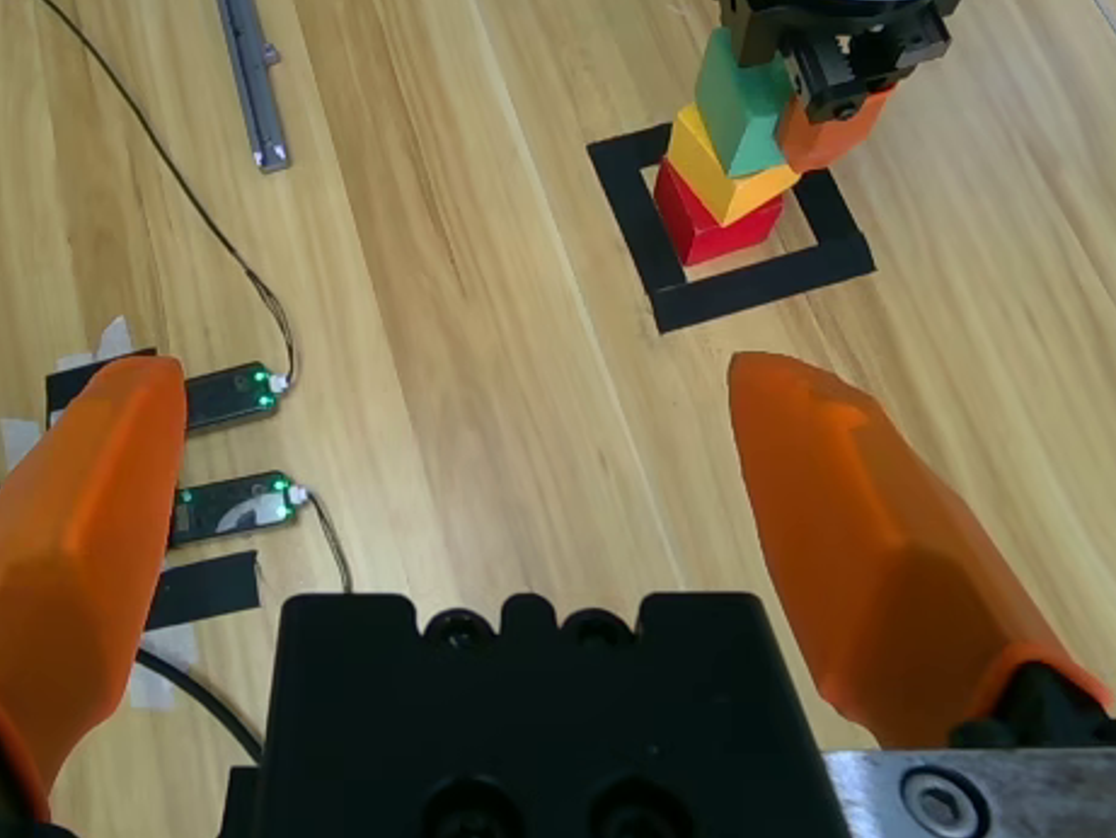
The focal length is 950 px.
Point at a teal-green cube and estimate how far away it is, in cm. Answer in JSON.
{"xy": [741, 102], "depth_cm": 32.5}
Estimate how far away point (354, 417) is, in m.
0.43
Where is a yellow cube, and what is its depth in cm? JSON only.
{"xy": [725, 194], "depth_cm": 37.7}
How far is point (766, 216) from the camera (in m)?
0.41
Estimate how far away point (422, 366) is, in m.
0.44
